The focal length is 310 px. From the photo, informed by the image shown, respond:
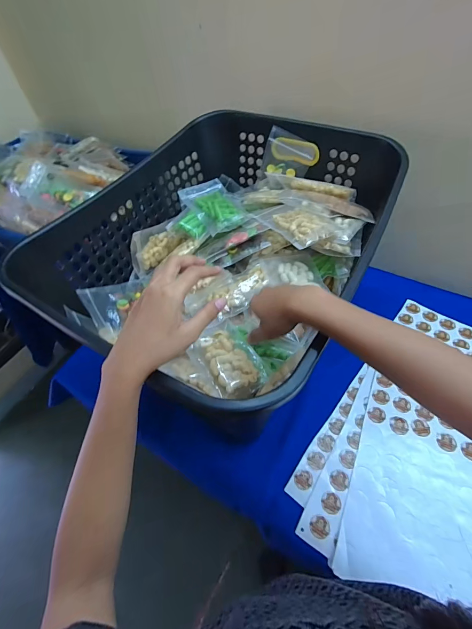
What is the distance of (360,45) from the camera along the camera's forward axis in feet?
1.766

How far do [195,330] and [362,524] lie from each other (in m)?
0.449

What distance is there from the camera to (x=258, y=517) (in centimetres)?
51.0

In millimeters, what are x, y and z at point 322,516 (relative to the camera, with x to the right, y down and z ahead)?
(140, 327, 495)

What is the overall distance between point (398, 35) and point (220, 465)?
0.800 metres

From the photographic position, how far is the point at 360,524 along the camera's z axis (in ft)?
1.605

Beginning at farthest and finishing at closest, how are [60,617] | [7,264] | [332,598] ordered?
[7,264], [332,598], [60,617]

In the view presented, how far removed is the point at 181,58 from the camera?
67.0 centimetres

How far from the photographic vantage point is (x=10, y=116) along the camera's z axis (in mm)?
1093

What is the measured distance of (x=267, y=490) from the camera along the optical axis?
531 millimetres

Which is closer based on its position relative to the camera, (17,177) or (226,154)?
(226,154)

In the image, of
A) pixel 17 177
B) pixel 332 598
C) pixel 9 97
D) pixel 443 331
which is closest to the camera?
pixel 332 598

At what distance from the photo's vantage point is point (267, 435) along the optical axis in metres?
0.585

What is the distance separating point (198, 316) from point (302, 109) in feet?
1.910

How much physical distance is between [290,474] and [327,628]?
310 mm

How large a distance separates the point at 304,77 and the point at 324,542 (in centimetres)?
83.8

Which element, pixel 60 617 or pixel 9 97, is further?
pixel 9 97

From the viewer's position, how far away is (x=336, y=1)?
52.7 centimetres

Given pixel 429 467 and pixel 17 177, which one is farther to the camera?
pixel 17 177

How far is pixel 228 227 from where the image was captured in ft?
1.955

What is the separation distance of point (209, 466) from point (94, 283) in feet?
1.310

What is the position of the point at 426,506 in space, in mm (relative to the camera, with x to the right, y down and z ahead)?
(308, 310, 493)

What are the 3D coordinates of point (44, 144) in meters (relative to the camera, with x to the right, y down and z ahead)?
(-0.599, -0.531, 0.952)
